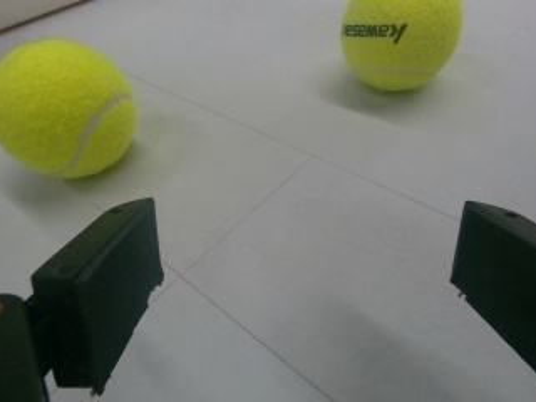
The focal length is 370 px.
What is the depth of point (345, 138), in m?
0.202
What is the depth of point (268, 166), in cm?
19.0
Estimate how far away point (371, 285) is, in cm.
13.8
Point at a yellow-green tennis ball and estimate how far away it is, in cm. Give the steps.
Position in the image: (59, 104)
Edge pixels: (60, 41), (60, 176)
Apparent span = 176 - 41 = 135 px
Actual span ≈ 6.2 cm
Distance = focal length * actual span / apparent span = 370 * 6.2 / 135 = 17.0 cm
